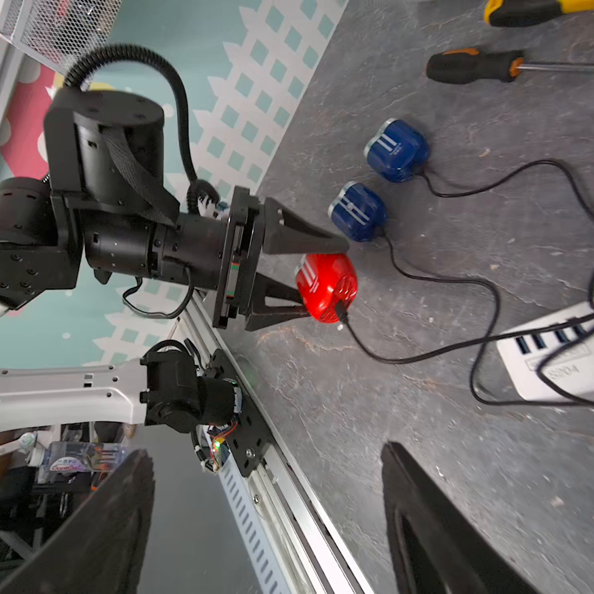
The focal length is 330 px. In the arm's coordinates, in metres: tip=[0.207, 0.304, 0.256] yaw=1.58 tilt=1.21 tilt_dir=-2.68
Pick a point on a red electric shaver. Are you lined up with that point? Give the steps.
Red electric shaver: pixel (326, 286)
Going straight down, the gripper lands at: (526, 492)
Gap right in the image ≈ -0.060 m
Gap up in the image ≈ 0.133 m
Image right, in the arm's axes = (cos(yaw), sin(yaw)) = (cos(1.58), sin(1.58)) = (-0.009, 1.000)
Image up, in the arm's axes = (-sin(yaw), cos(yaw)) = (-1.000, -0.009)
Move = gap right · image right + gap up · image up = -0.060 · (-0.009, 1.000) + 0.133 · (-1.000, -0.009) = (-0.132, -0.061) m
Goal = tip + move = (0.207, 0.304) + (-0.132, -0.061) = (0.075, 0.243) m
Distance to move = √((-0.132)² + (-0.061)²) = 0.145 m
Lined up (within 0.02 m)? 0.145 ≥ 0.02, so no
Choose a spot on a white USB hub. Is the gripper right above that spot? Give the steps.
White USB hub: pixel (557, 362)
Going straight down, the gripper lands at: (526, 492)
Gap right in the image ≈ 0.049 m
Gap up in the image ≈ 0.069 m
Image right, in the arm's axes = (cos(yaw), sin(yaw)) = (cos(1.58), sin(1.58)) = (-0.009, 1.000)
Image up, in the arm's axes = (-sin(yaw), cos(yaw)) = (-1.000, -0.009)
Move = gap right · image right + gap up · image up = 0.049 · (-0.009, 1.000) + 0.069 · (-1.000, -0.009) = (-0.069, 0.048) m
Goal = tip + move = (0.207, 0.304) + (-0.069, 0.048) = (0.138, 0.352) m
Distance to move = √((-0.069)² + 0.048²) = 0.084 m
Lined up (within 0.02 m)? 0.084 ≥ 0.02, so no
